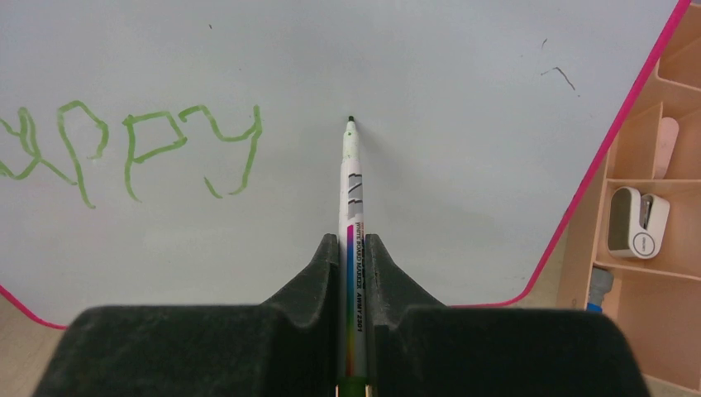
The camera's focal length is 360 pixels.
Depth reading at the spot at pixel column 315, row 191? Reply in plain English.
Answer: Estimated at 22.2 cm.
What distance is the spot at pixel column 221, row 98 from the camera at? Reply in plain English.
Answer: Maybe 17.9 cm.
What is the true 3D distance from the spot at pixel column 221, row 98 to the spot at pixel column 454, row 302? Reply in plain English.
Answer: They're about 24.7 cm apart.
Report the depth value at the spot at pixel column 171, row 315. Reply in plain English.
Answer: Depth: 3.5 cm.
